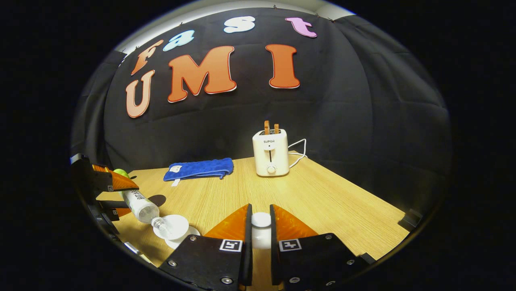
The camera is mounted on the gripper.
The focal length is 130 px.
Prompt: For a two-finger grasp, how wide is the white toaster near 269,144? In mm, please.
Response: 118

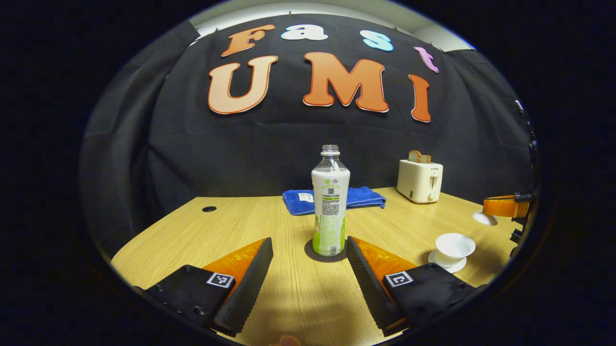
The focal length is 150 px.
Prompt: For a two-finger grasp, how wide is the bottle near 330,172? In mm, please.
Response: 50

